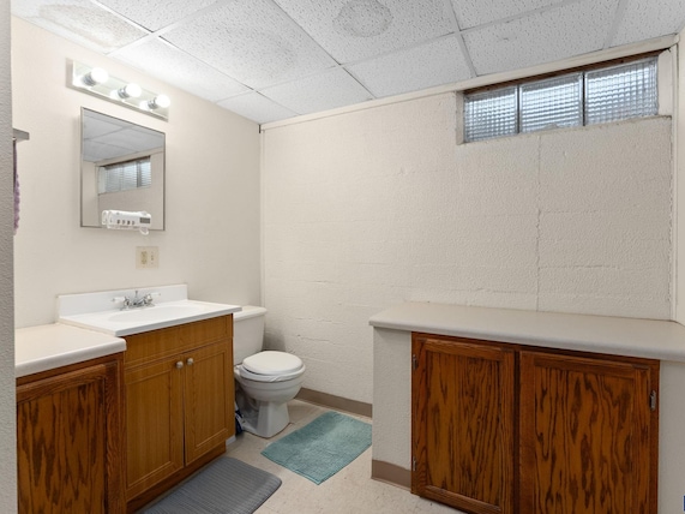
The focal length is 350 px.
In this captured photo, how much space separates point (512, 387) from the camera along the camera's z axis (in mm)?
1557

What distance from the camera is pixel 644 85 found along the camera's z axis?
1865 mm

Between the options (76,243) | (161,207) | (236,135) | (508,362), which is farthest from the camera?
(236,135)

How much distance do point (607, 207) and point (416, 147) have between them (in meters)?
1.21

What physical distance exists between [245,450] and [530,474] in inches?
64.4

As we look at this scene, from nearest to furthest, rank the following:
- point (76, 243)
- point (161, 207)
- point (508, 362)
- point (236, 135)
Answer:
point (508, 362) → point (76, 243) → point (161, 207) → point (236, 135)

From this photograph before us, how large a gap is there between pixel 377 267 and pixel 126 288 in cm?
165

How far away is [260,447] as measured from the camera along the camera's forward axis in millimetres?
2259

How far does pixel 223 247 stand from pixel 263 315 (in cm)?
62

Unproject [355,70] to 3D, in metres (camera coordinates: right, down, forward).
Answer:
(0.08, -1.14, 2.12)

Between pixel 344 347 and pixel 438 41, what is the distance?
7.00 feet

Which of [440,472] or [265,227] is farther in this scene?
[265,227]

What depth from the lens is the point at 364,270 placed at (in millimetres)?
2654

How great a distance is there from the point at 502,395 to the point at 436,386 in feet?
1.01

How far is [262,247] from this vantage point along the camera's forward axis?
3155mm

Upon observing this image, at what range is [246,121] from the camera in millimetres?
2976

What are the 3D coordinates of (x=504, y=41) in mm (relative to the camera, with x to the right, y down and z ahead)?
(853, -1130, 1791)

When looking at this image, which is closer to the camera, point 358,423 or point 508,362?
point 508,362

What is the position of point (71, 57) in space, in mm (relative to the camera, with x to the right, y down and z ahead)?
(-1455, -1074, 1908)

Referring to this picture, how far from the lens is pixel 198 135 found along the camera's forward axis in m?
2.59

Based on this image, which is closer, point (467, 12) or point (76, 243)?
point (467, 12)

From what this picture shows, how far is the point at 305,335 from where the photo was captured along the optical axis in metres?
2.93

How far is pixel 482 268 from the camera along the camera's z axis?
224cm
